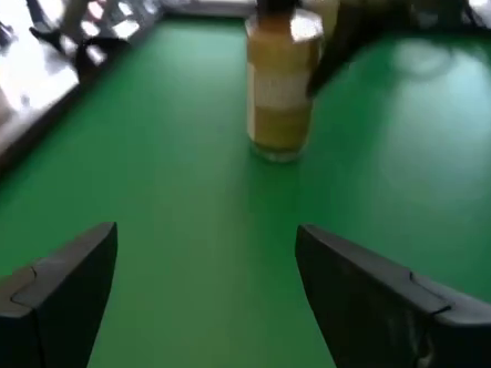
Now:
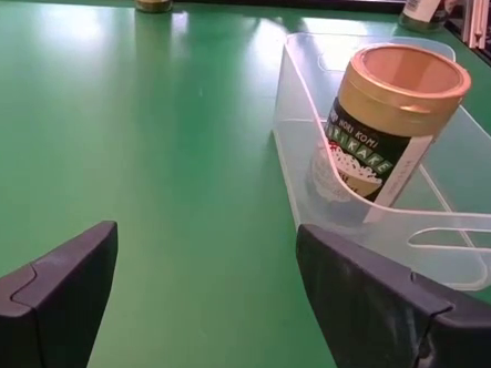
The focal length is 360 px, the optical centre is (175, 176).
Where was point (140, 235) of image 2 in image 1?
hidden
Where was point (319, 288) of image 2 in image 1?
on the gripper
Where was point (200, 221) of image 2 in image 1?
hidden
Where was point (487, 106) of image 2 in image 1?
out of view
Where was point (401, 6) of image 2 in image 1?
out of view
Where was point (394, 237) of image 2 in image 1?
out of view
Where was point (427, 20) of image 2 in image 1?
out of view
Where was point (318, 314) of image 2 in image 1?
on the gripper
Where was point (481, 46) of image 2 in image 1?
out of view
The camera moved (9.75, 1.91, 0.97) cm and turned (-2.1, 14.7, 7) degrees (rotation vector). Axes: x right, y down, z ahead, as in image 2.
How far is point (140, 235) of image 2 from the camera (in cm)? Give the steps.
In image 1: hidden, so can't triangulate
Depth by eye ~ 24.7 cm
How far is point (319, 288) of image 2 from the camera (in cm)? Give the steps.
In image 1: it moves with the camera, so can't triangulate
Depth by eye ~ 9.2 cm
